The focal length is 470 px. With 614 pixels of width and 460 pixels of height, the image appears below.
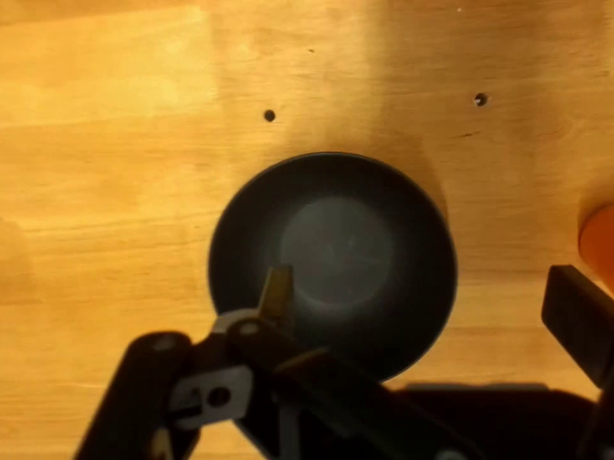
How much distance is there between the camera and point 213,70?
0.371 m

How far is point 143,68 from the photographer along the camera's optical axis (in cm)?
38.0

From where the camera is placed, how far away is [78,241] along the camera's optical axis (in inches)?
16.58

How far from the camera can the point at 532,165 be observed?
0.351 metres

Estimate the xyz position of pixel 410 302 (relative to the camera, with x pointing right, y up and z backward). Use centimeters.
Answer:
(8.0, -5.6, -35.9)

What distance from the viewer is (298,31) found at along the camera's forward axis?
355 mm

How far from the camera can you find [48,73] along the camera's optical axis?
15.44 inches

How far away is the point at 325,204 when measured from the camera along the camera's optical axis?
1.236 ft

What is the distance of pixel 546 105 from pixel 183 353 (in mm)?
335

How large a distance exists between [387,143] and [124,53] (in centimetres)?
21.8

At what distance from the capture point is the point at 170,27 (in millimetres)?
369

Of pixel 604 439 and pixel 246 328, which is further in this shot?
pixel 246 328

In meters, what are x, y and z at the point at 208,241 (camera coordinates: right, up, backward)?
(-0.083, -0.010, -0.403)

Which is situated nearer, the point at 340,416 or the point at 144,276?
the point at 340,416

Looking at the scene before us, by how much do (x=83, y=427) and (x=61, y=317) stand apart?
0.114m

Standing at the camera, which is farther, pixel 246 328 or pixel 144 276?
pixel 144 276

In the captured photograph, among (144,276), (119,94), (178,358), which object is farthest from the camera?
(144,276)

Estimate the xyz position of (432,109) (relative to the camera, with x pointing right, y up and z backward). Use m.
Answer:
(0.096, 0.092, -0.353)

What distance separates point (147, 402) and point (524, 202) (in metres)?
0.339

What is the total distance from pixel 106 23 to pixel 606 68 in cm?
37.8

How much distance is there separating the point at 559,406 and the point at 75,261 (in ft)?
1.384

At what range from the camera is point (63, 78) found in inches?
15.40

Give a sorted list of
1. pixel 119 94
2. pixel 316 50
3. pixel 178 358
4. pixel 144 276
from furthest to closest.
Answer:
pixel 144 276 → pixel 119 94 → pixel 316 50 → pixel 178 358
